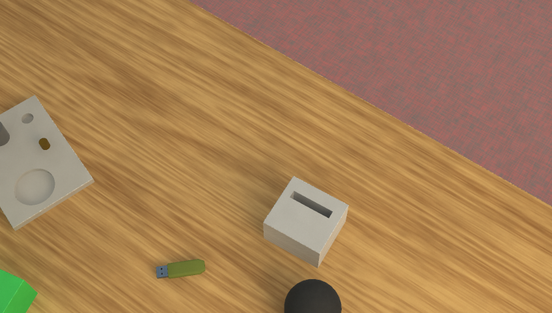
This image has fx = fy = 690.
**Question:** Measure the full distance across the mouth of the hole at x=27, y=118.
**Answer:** Roughly 1.4 centimetres

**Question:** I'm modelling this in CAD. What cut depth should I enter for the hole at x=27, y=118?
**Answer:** Roughly 0.7 centimetres

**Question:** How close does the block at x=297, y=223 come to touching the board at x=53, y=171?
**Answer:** Roughly 20.3 centimetres

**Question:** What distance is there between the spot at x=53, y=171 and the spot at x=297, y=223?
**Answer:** Roughly 28.7 centimetres

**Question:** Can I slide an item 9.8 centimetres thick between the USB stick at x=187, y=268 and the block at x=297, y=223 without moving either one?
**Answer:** No

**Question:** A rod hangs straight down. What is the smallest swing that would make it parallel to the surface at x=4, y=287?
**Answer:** Roughly 90°

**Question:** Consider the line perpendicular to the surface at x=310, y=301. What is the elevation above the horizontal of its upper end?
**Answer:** Roughly 82°

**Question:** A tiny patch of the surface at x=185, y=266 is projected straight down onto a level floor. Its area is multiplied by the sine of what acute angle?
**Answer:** Roughly 90°

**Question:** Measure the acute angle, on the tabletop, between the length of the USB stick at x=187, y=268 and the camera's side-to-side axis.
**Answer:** Roughly 9°

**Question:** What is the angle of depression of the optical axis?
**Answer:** Roughly 62°

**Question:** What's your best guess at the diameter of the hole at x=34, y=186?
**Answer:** Roughly 4.6 centimetres

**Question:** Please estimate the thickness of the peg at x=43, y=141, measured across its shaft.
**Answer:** Roughly 1.0 centimetres

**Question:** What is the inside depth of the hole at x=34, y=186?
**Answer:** Roughly 0.6 centimetres

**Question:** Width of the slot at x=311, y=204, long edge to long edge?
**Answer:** Roughly 0.9 centimetres

